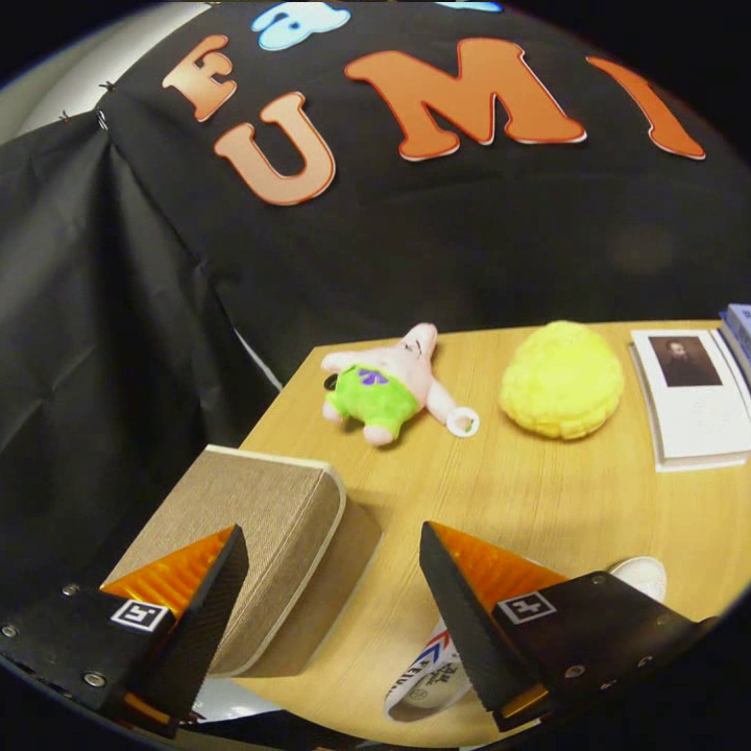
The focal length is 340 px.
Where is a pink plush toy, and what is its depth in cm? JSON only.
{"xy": [391, 385], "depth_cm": 48.8}
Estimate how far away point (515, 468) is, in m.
0.370
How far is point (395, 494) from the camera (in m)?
0.435
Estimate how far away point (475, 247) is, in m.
0.631
